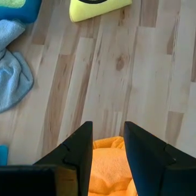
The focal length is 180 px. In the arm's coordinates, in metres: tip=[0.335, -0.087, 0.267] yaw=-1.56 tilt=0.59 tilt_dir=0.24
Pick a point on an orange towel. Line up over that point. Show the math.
Orange towel: pixel (107, 165)
Spot straight below the gripper: (119, 136)
Gap right in the image ≈ -0.023 m
Gap up in the image ≈ -0.053 m
Image right, in the arm's axes = (cos(yaw), sin(yaw)) = (cos(-1.56), sin(-1.56)) = (0.011, -1.000)
Image up, in the arm's axes = (-sin(yaw), cos(yaw)) = (1.000, 0.011)
Move = gap right * image right + gap up * image up = -0.023 * (0.011, -1.000) + (-0.053) * (1.000, 0.011) = (-0.053, 0.022) m
New position = tip + move = (0.335, -0.087) + (-0.053, 0.022) = (0.282, -0.065) m
Length of the move = sqrt((-0.053)^2 + 0.022^2) = 0.057 m
Lined up before moving (within 0.02 m)? 0.057 >= 0.02, so no
